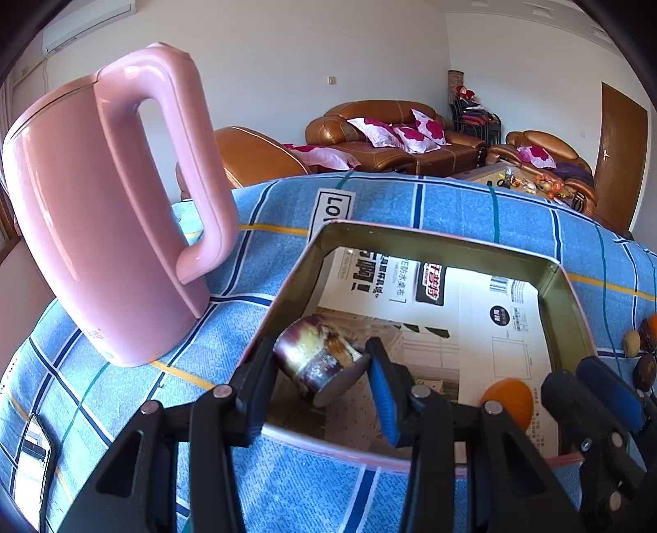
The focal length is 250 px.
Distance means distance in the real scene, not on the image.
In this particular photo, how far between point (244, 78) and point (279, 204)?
6.840ft

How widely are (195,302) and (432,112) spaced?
3.448 metres

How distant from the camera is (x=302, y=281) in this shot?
0.167 m

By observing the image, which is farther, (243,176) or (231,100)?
(231,100)

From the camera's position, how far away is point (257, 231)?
236 millimetres

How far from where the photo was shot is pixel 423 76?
2.377 meters

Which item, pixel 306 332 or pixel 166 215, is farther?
pixel 166 215

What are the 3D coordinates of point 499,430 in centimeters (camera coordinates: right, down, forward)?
(5.3, 4.5, 5.1)

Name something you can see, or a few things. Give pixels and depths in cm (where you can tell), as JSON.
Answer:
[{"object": "phone", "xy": [35, 463]}, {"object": "shallow tin box", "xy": [431, 240], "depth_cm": 17.4}, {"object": "pink kettle", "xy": [111, 205], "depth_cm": 10.7}]

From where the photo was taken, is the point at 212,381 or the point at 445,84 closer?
the point at 212,381

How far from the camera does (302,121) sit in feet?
6.559

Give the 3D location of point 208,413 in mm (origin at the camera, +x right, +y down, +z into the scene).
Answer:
(-34, 41, 63)

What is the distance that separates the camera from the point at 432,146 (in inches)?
78.91

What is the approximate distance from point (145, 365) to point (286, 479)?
0.479ft

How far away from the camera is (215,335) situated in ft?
0.580

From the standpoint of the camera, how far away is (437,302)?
17.5 cm

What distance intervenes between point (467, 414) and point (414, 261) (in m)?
0.145

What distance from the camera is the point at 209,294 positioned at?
21.3 centimetres
